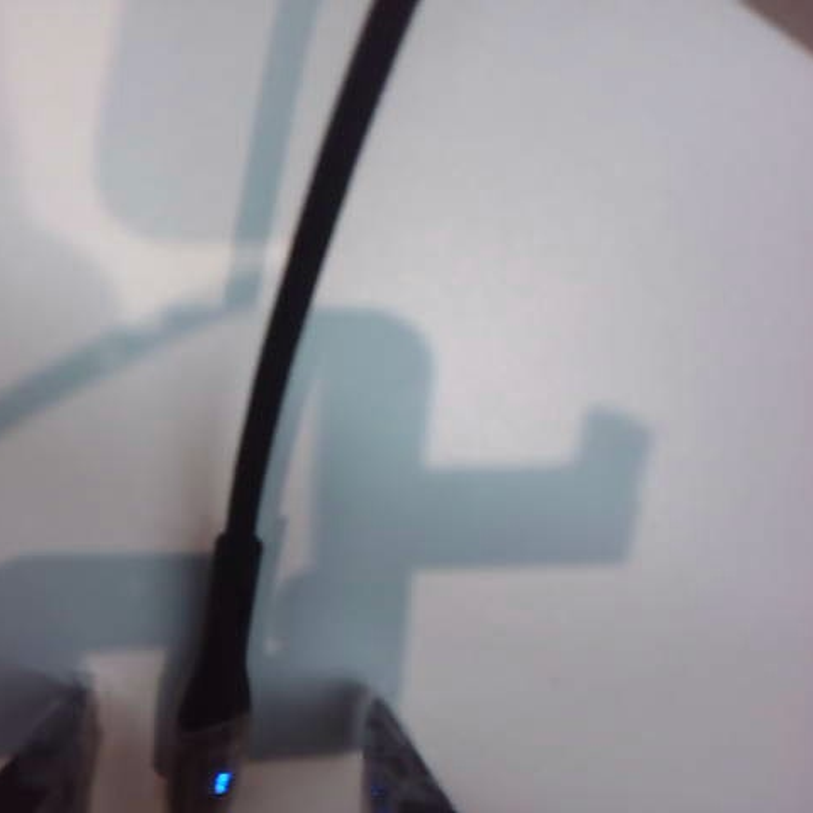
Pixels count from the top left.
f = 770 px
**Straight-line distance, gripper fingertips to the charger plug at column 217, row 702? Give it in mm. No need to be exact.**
~3 mm

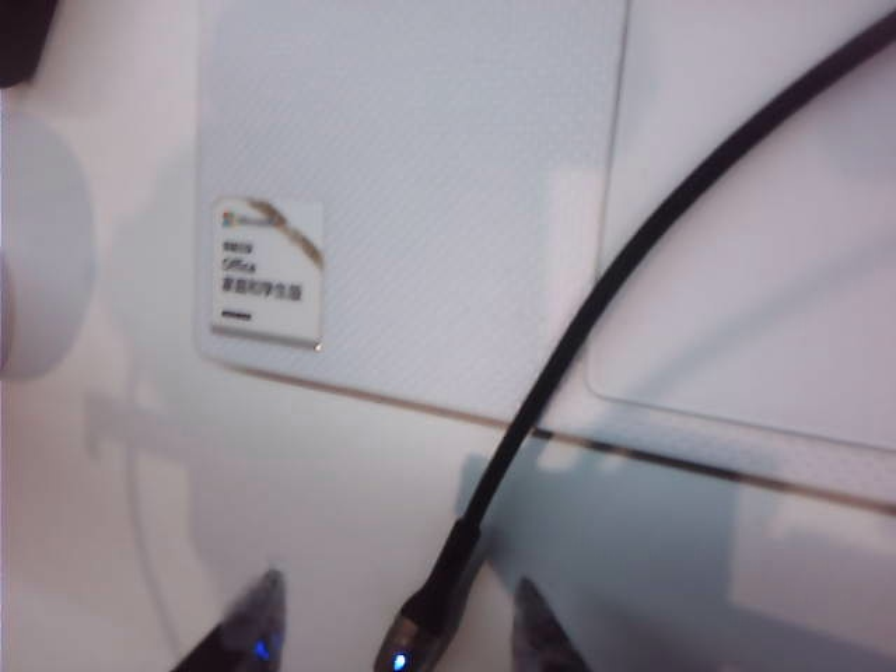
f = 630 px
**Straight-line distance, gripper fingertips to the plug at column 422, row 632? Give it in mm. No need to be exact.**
~40 mm

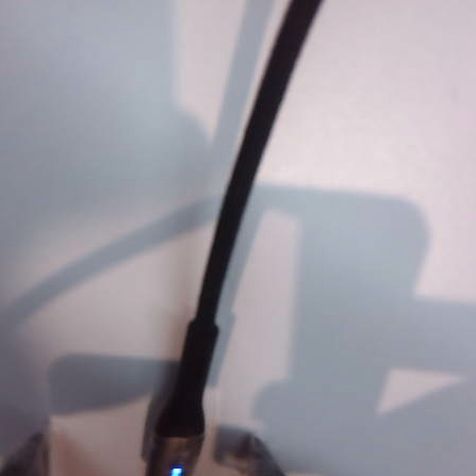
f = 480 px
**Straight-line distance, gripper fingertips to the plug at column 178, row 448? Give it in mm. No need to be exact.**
~6 mm

